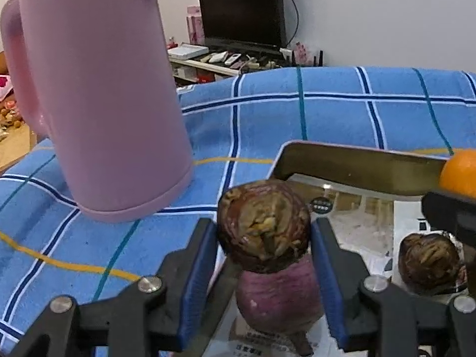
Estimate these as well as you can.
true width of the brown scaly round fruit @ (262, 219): 1.4 inches.
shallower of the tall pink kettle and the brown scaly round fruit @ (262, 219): The brown scaly round fruit.
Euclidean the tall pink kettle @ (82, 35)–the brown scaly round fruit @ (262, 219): 7.0 inches.
